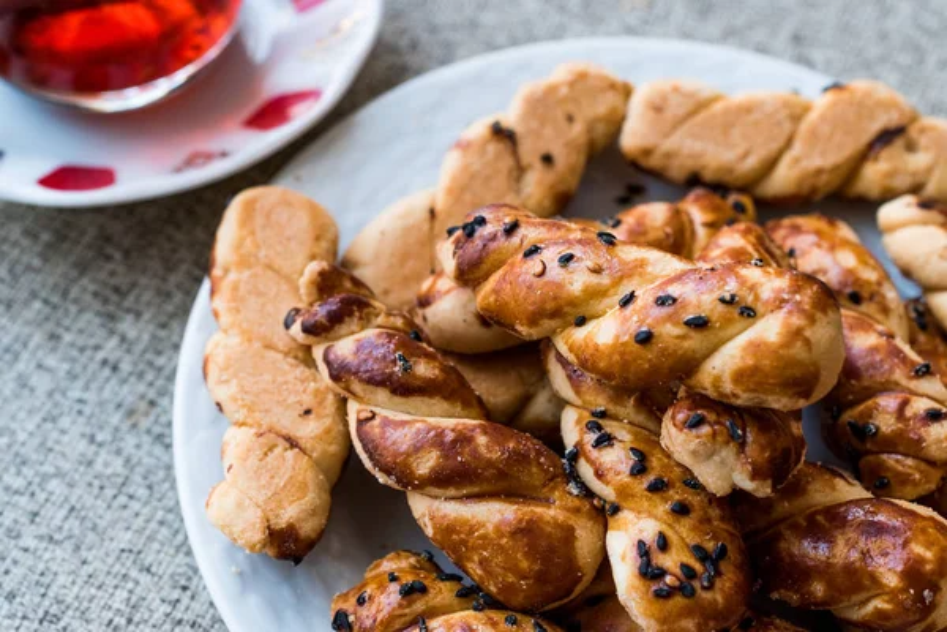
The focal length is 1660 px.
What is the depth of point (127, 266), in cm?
39.7
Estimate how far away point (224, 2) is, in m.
0.404
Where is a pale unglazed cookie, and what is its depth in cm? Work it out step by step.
Pixel: (270, 376)
Endpoints: (264, 187), (276, 556)
Size in pixels = √((276 − 264)² + (556 − 187)²) = 369 px
Physical size ≈ 7.5 cm
Distance from the camera = focal length × physical size / size in pixels = 1660 × 7.5 / 369 = 33.7 cm
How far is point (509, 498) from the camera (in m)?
0.310
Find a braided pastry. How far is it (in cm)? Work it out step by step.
Pixel: (652, 310)
Endpoints: (441, 250), (838, 364)
Size in pixels = √((838 − 441)² + (364 − 250)²) = 413 px
Physical size ≈ 7.5 cm
Distance from the camera = focal length × physical size / size in pixels = 1660 × 7.5 / 413 = 30.1 cm
